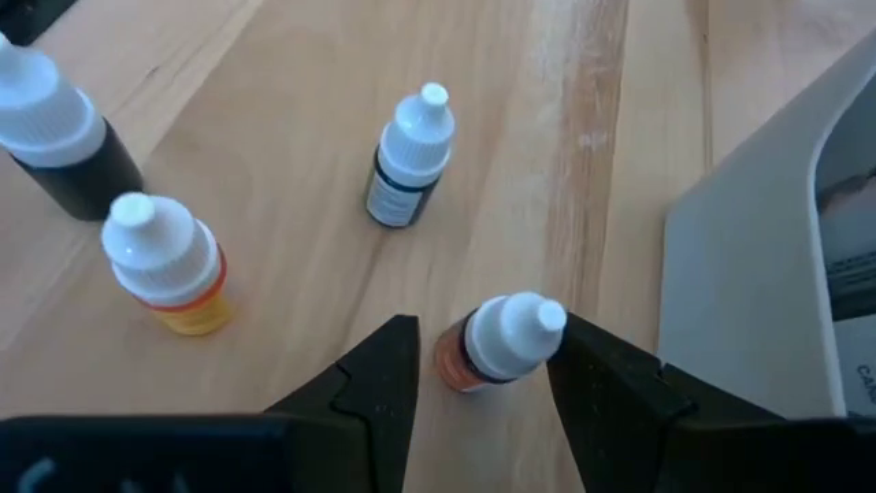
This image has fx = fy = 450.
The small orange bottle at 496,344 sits 2.1 centimeters from the gripper's fingertips.
